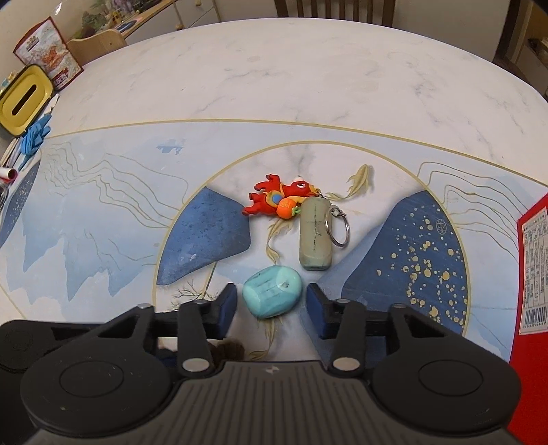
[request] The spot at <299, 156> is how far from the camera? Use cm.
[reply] Approximately 21.8 cm.
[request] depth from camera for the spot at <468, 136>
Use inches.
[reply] It's 8.0 in away.
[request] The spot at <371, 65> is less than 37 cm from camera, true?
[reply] yes
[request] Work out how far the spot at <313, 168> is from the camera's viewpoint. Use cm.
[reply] About 21.1 cm.
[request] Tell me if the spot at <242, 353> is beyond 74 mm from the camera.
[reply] yes
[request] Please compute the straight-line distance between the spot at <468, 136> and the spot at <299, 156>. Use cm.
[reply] Approximately 19.2 cm.
